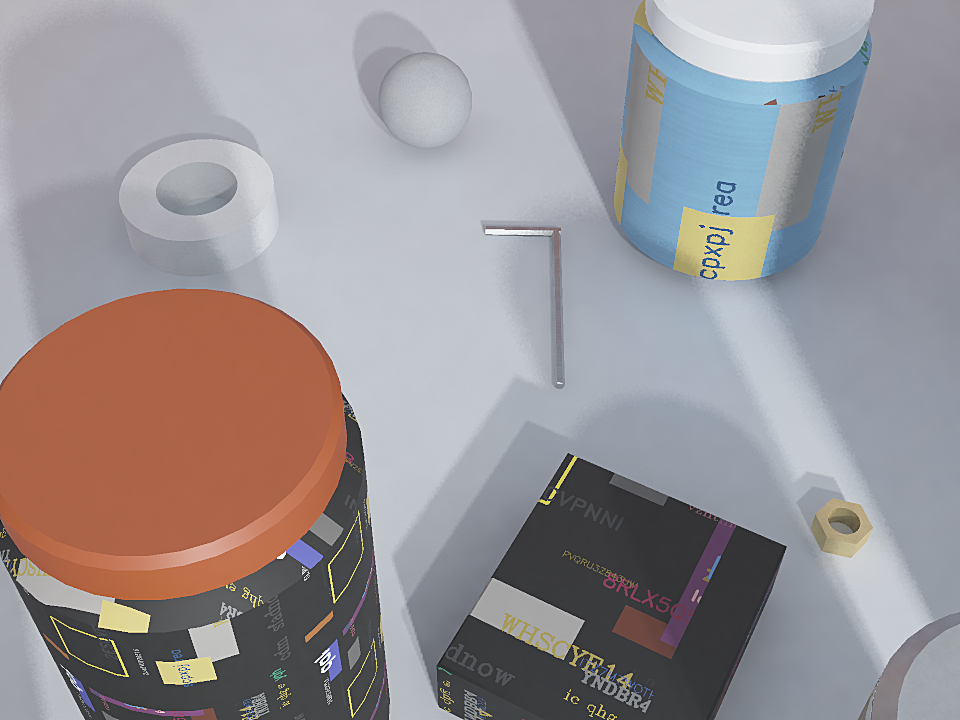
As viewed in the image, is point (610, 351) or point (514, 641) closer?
point (514, 641)

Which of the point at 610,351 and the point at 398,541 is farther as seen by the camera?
the point at 610,351

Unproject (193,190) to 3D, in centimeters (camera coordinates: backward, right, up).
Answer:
(-52.2, -11.8, 7.0)

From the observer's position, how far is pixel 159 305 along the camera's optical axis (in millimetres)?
285

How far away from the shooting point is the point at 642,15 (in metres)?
0.453

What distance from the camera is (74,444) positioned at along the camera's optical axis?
259 millimetres

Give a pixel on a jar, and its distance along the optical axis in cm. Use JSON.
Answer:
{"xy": [193, 514], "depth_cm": 24.8}

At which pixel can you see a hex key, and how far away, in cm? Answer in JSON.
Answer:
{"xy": [555, 287], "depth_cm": 48.8}

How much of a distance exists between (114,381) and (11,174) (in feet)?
0.990

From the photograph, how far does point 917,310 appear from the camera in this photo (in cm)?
48.6

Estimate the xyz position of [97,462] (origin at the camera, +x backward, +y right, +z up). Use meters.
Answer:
(-0.256, -0.077, -0.021)

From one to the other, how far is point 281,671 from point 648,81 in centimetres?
25.6

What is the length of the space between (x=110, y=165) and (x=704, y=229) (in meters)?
0.252

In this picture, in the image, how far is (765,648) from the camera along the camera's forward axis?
0.391 metres

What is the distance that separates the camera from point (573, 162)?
1.777 ft

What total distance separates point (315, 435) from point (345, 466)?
18 mm

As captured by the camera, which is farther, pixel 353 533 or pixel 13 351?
pixel 13 351

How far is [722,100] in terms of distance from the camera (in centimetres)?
42.7

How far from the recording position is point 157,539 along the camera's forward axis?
24.4 centimetres
